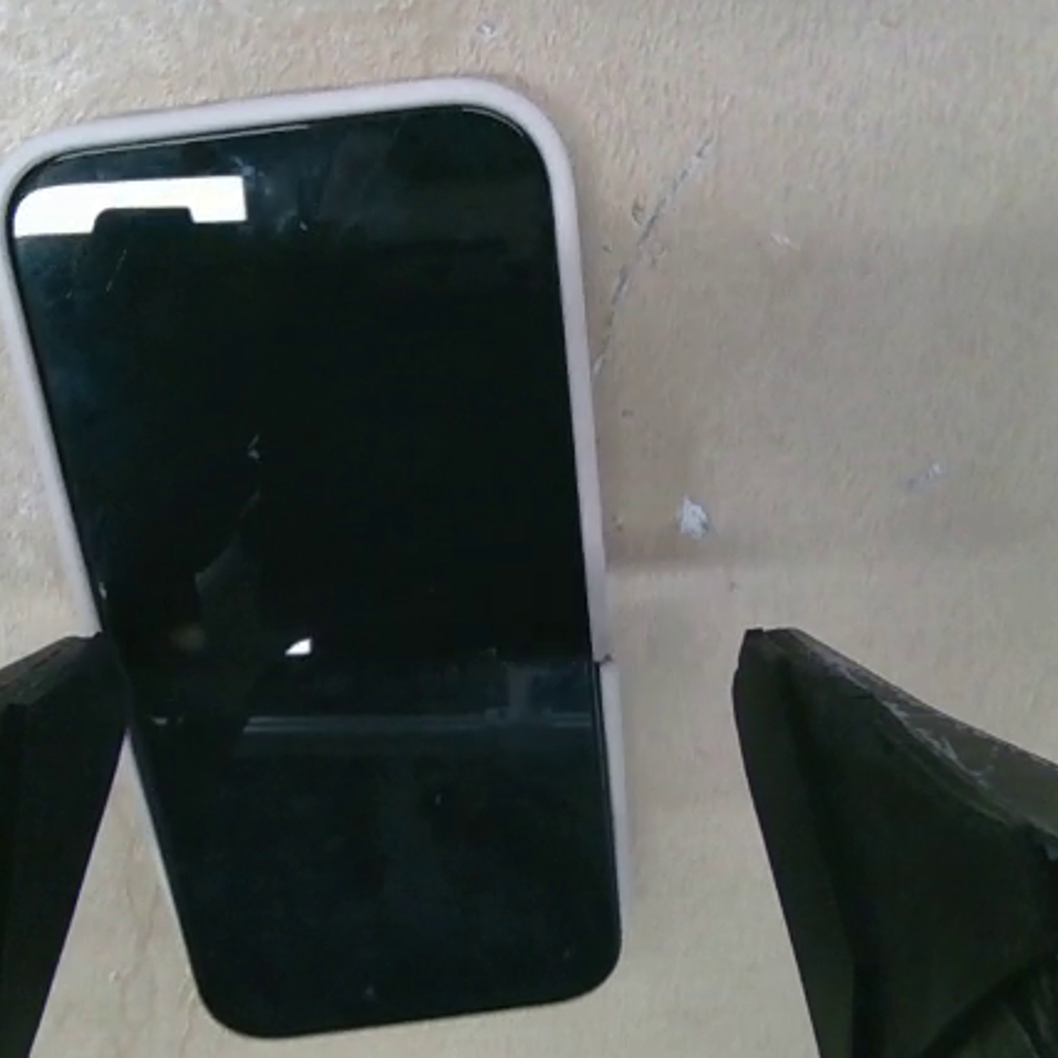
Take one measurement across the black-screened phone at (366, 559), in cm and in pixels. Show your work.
Actual size ≈ 7.2 cm
Edges: (90, 596), (594, 530)
Apparent size = √((594 − 90)² + (596 − 530)²) = 508 px
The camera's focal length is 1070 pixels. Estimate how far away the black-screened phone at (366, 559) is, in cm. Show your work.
Distance = focal length × actual size ÷ apparent size = 1070 × 7.2 ÷ 508 = 15.2 cm
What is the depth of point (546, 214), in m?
0.14
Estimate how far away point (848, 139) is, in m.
0.14
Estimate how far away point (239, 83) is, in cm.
13.8
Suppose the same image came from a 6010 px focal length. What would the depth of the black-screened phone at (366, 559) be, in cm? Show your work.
Distance = focal length × actual size ÷ apparent size = 6010 × 7.2 ÷ 508 = 85.2 cm
